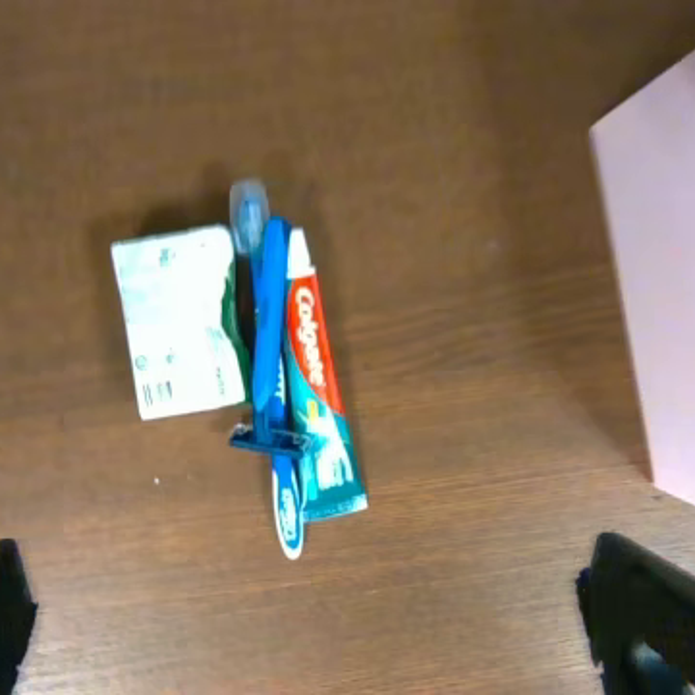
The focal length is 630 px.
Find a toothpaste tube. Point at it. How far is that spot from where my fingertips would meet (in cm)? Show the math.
Where the fingertips would meet: at (307, 572), depth ≈ 9.5 cm
Toothpaste tube: at (334, 495), depth ≈ 31.6 cm
Forward = object depth − fingertip depth = 31.6 − 9.5 = 22.1 cm
Right of the fingertips ≈ 1.1 cm
Down from the fingertips ≈ 3.9 cm
Straight-line distance = √(forward² + right² + down²) = √(22.1² + 1.1² + 3.9²) = 22.5 cm
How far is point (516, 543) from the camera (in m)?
0.33
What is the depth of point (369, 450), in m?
0.32
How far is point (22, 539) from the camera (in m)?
0.33
